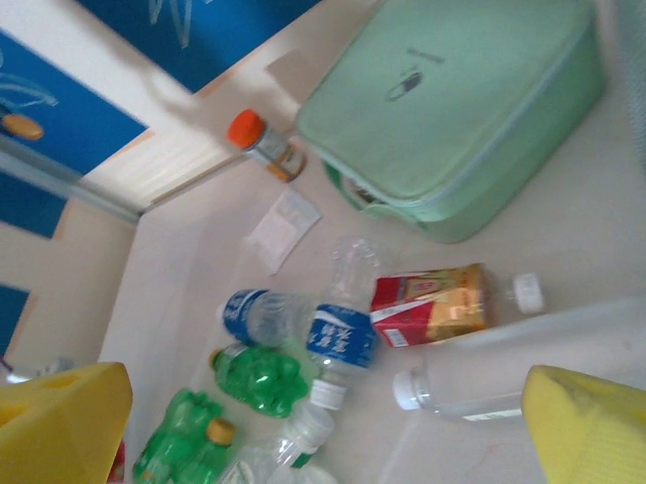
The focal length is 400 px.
If this photo were flipped top-to-bottom, on which side would the red-labelled bottle seen at (x=429, y=307) appear, right or left?
right

Sliding the camera sideways to centre the red-labelled bottle seen at (x=429, y=307), which way should it move, left or right?
right

